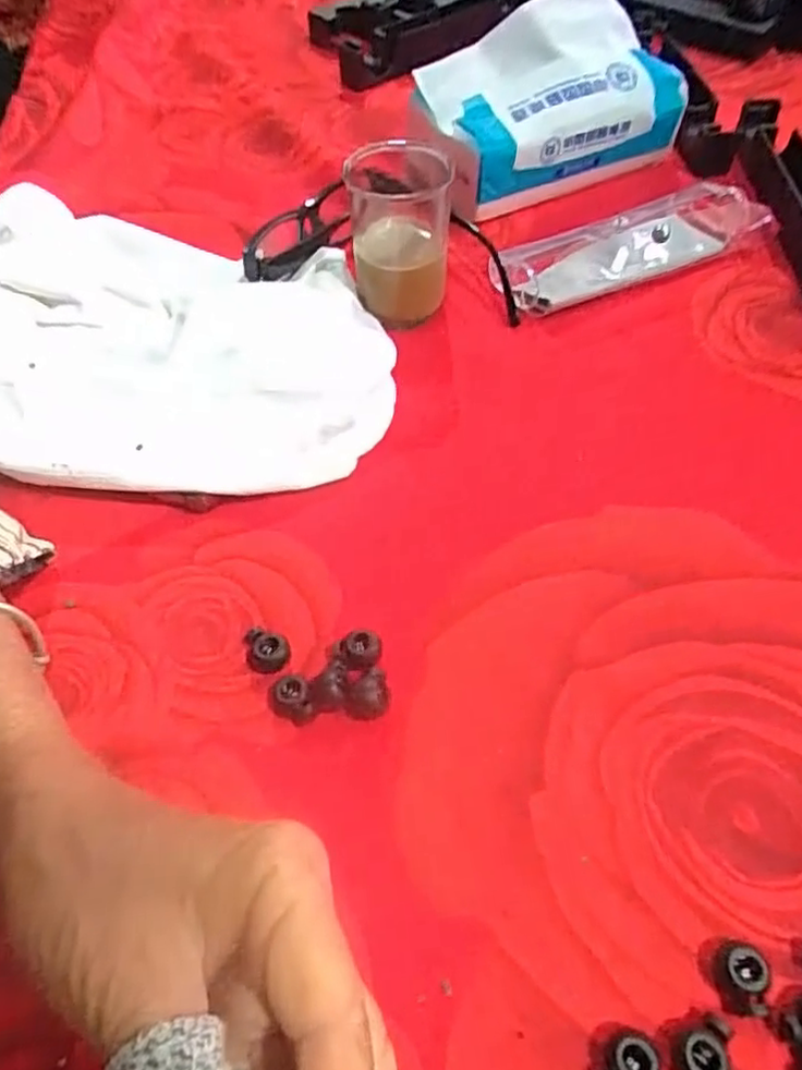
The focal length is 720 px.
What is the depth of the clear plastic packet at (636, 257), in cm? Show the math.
Endpoints: (513, 293), (764, 206)
Actual size ~ 15.5 cm
Size in pixels = sqrt((764 - 513)**2 + (293 - 206)**2) = 266 px
Distance from the camera = focal length * actual size / size in pixels = 720 * 15.5 / 266 = 42.0 cm
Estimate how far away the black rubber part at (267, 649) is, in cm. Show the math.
Endpoints: (245, 651), (290, 651)
Actual size ~ 1.8 cm
Size in pixels = 290 - 245 = 45 px
Distance from the camera = focal length * actual size / size in pixels = 720 * 1.8 / 45 = 28.8 cm
